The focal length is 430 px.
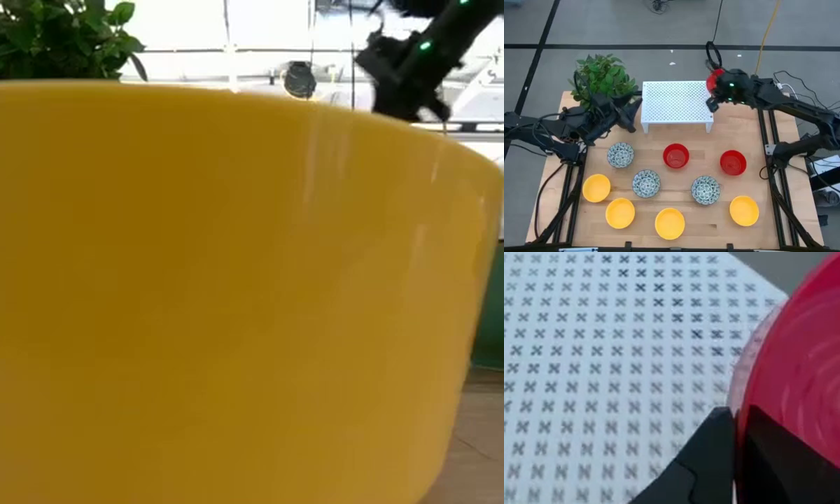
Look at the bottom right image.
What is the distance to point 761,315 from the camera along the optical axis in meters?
0.249

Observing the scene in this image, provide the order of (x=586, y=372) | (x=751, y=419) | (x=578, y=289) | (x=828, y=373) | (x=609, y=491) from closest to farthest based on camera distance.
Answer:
(x=751, y=419) → (x=828, y=373) → (x=609, y=491) → (x=586, y=372) → (x=578, y=289)

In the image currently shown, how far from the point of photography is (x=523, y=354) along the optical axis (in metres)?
0.241

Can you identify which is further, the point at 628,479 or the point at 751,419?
the point at 628,479

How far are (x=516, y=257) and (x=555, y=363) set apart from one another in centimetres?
8.4

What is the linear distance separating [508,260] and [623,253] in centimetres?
7.3

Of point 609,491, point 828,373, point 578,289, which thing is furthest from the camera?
point 578,289

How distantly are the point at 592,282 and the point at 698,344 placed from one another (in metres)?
0.078

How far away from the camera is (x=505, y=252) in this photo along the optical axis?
0.273 meters

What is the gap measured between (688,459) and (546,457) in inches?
6.13

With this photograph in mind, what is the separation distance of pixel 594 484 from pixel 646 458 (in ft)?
0.091

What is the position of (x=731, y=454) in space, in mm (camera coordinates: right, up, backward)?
(11, -14, -77)

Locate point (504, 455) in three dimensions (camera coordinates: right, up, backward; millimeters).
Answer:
(-82, -38, -215)

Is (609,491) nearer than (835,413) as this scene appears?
No

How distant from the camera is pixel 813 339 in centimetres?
13.6

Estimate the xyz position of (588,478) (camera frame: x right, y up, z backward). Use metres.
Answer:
(-0.040, -0.048, -0.210)

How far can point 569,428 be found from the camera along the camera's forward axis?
0.726 ft

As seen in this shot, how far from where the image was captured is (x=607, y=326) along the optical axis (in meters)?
0.249

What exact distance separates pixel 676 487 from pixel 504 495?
16.6 centimetres

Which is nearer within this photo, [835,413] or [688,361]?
[835,413]

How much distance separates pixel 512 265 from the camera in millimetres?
268

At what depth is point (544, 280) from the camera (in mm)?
263

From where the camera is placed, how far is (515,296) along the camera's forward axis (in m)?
0.258
